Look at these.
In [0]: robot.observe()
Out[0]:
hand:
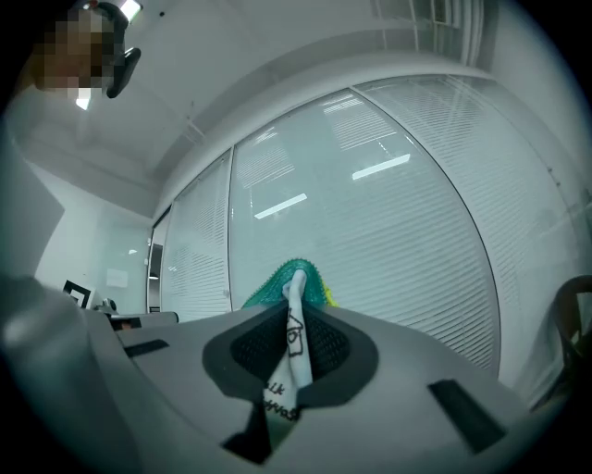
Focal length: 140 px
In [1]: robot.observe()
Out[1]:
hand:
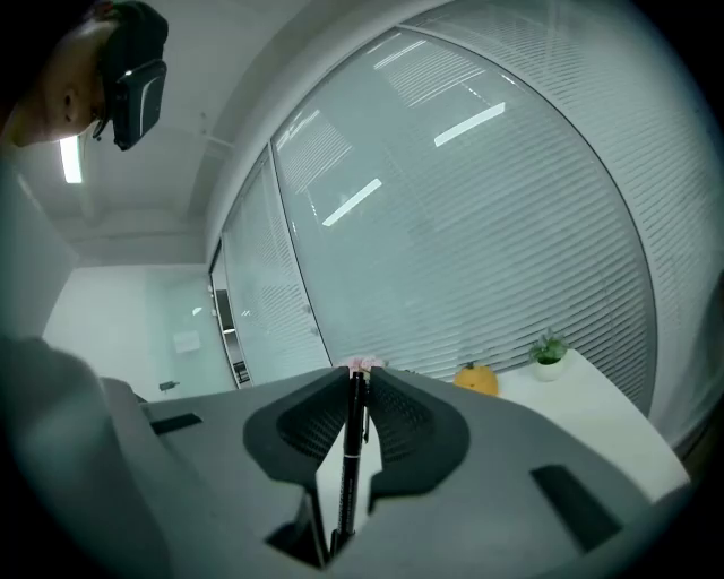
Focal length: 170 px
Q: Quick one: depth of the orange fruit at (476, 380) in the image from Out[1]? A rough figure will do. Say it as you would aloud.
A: Twenty-eight centimetres.
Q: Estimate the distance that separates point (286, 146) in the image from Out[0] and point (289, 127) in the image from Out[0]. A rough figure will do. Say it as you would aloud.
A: Twenty-two centimetres.
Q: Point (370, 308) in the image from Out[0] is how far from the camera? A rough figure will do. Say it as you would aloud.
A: Forty-one centimetres.
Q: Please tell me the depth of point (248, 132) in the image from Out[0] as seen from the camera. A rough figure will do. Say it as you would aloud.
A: One hundred three centimetres.
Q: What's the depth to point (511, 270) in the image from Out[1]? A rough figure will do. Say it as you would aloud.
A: Thirty-three centimetres.
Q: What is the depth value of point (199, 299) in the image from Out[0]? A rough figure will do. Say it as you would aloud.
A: Seventy-four centimetres.
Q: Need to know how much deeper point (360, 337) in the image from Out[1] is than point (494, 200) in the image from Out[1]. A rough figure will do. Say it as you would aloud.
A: Twenty-four centimetres.
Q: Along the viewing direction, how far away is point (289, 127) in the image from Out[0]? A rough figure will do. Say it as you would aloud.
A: Eighty-six centimetres.
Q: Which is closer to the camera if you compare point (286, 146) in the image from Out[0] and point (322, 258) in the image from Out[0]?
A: Point (322, 258) in the image from Out[0].
